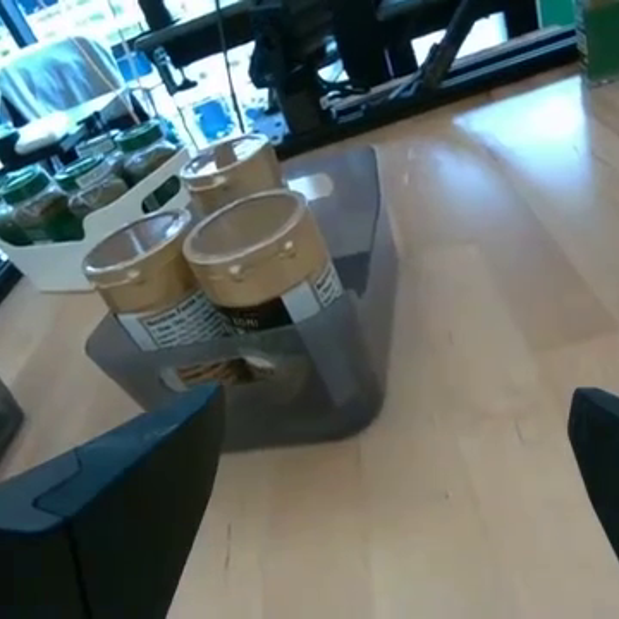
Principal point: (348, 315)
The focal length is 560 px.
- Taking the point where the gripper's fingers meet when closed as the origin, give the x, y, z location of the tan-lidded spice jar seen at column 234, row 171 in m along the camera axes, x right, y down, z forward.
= (-0.074, -0.101, 0.202)
